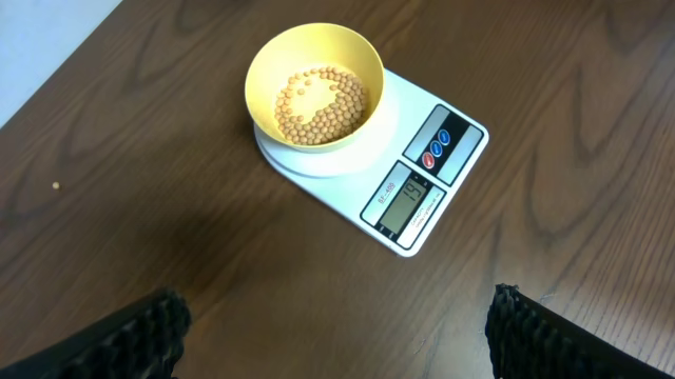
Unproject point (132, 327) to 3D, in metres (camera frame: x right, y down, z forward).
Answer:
(-0.047, 0.032, 0.077)

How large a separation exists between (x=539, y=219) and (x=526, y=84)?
148 millimetres

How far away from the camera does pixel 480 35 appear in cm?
38.7

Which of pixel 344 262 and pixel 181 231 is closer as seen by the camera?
pixel 344 262

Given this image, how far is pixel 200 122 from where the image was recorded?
15.00 inches

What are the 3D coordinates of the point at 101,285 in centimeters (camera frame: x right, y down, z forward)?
(-23.5, 9.5, 33.5)

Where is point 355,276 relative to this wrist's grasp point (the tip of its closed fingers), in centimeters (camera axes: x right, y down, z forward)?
(1.6, 4.7, 22.3)

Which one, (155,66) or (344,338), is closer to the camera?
(344,338)

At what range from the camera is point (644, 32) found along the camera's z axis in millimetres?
373

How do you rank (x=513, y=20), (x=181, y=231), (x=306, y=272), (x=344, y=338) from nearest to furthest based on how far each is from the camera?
1. (x=344, y=338)
2. (x=306, y=272)
3. (x=181, y=231)
4. (x=513, y=20)

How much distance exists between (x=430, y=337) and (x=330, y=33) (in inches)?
11.18

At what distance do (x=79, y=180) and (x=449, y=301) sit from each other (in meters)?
0.405

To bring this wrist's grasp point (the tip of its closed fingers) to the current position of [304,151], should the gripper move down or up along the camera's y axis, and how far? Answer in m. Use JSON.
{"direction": "up", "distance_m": 0.067}

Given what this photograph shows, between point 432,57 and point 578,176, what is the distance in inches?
7.63

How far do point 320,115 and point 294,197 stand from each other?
0.086 meters

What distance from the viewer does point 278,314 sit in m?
0.313

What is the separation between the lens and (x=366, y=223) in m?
0.311

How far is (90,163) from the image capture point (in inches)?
14.83

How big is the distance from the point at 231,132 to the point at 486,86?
0.921 feet

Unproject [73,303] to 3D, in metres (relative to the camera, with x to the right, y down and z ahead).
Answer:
(-0.261, 0.112, 0.332)

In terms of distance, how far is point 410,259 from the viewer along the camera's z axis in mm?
319

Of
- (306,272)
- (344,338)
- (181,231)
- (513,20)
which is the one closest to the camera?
(344,338)

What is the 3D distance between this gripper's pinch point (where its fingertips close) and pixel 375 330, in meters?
0.229

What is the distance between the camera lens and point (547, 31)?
382 mm

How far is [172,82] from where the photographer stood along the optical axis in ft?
1.314

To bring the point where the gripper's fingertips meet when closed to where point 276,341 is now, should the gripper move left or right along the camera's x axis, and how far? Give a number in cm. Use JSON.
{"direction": "left", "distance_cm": 5.6}
